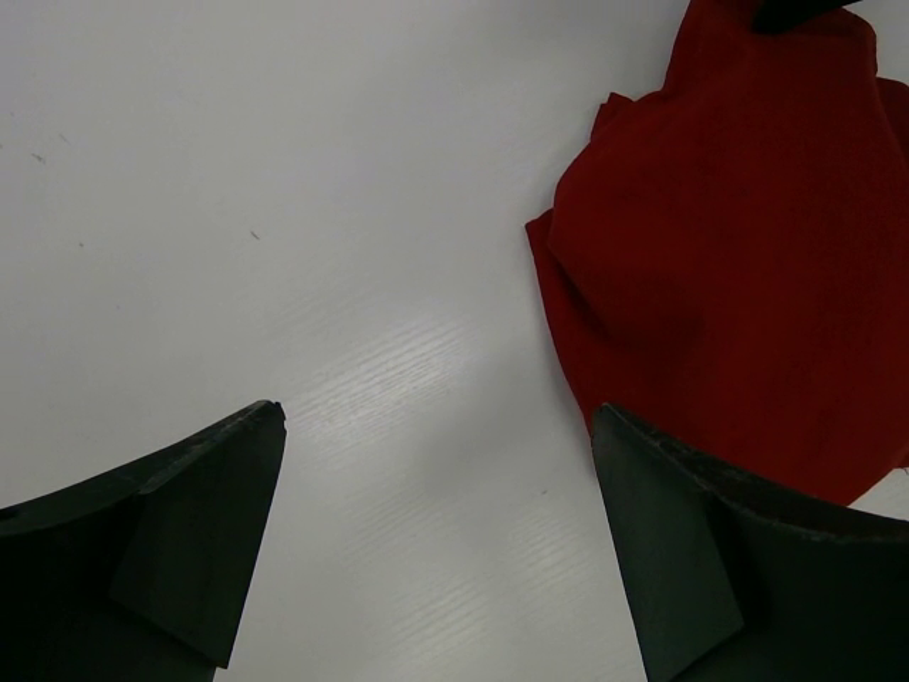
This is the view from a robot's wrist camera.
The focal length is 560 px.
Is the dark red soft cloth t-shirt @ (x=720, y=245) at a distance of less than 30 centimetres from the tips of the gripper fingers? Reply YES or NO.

YES

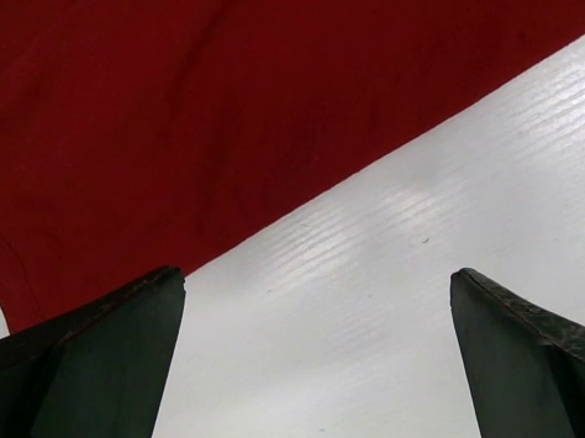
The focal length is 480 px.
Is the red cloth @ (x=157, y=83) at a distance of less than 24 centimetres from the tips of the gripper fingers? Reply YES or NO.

YES

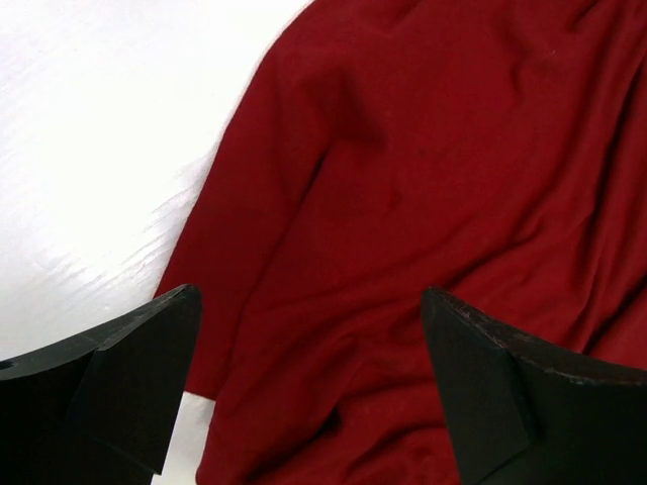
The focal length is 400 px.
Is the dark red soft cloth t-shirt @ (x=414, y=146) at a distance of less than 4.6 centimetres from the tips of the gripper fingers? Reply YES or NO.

NO

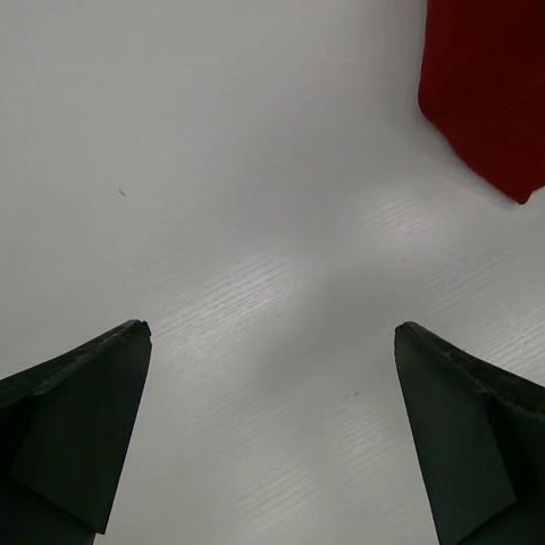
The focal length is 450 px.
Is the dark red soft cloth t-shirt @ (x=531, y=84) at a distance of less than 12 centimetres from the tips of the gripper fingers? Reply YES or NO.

NO

